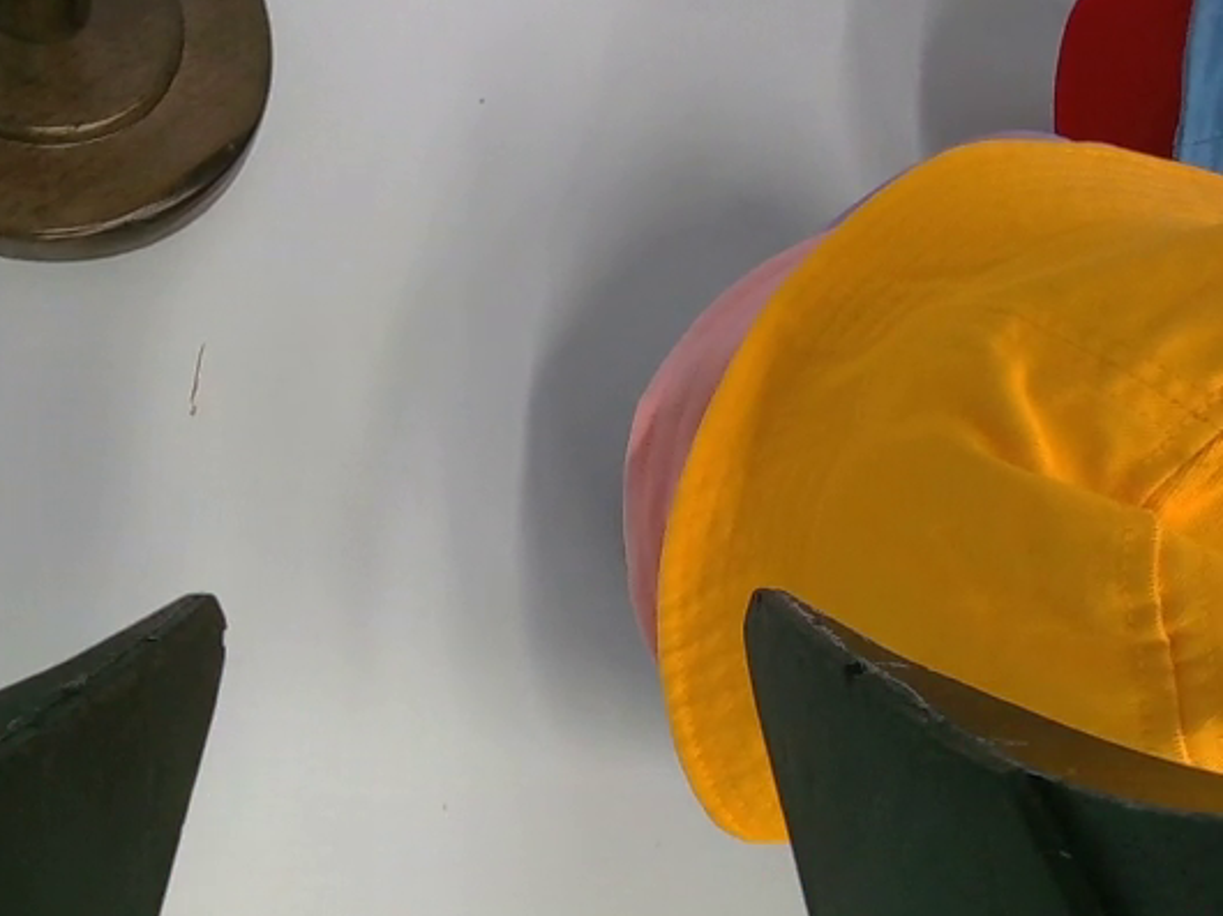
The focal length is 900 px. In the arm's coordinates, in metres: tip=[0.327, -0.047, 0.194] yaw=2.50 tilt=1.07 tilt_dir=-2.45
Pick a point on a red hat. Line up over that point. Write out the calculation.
Red hat: pixel (1118, 81)
Spot straight below the gripper: (282, 622)
Gap right in the image ≈ 0.326 m
Gap up in the image ≈ 0.226 m
Image right, in the arm's axes = (cos(yaw), sin(yaw)) = (cos(2.50), sin(2.50)) = (-0.801, 0.598)
Image up, in the arm's axes = (-sin(yaw), cos(yaw)) = (-0.598, -0.801)
Move = gap right · image right + gap up · image up = 0.326 · (-0.801, 0.598) + 0.226 · (-0.598, -0.801) = (-0.396, 0.014) m
Target = tip + move = (0.327, -0.047) + (-0.396, 0.014) = (-0.069, -0.033) m
Length of the move = √((-0.396)² + 0.014²) = 0.396 m
Lined up before the move (within 0.02 m)? 0.396 ≥ 0.02, so no
